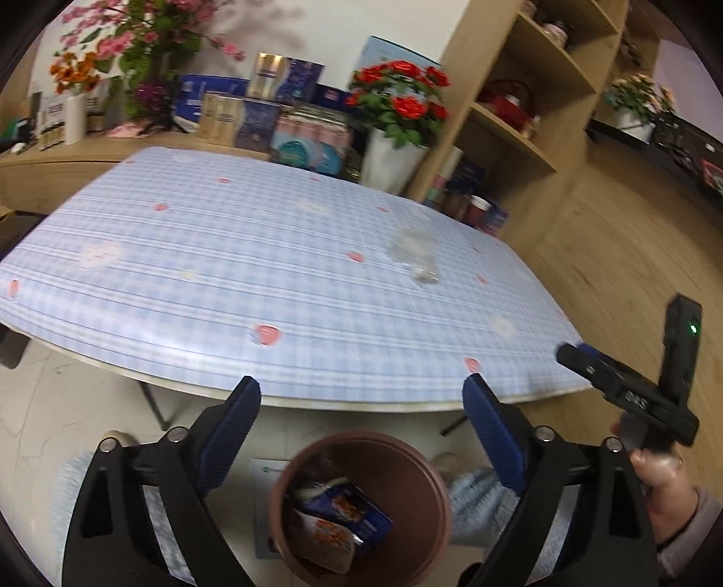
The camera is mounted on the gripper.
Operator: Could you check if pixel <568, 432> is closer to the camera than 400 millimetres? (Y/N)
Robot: N.
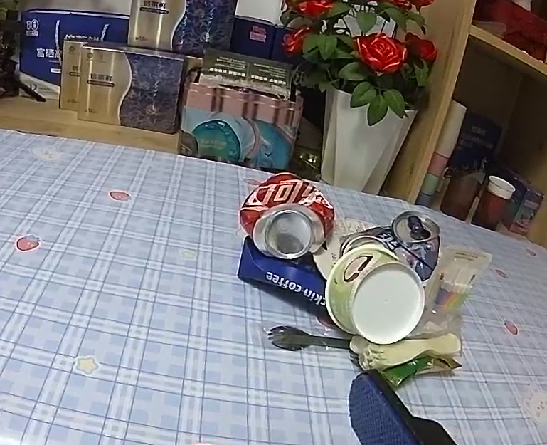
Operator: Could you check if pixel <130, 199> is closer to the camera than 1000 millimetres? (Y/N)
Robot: Y.
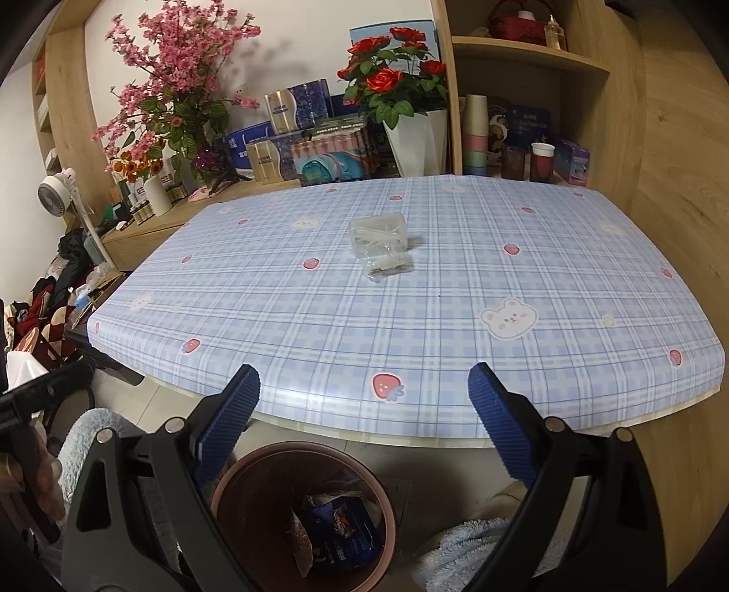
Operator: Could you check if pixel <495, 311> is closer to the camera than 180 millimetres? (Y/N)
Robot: N.
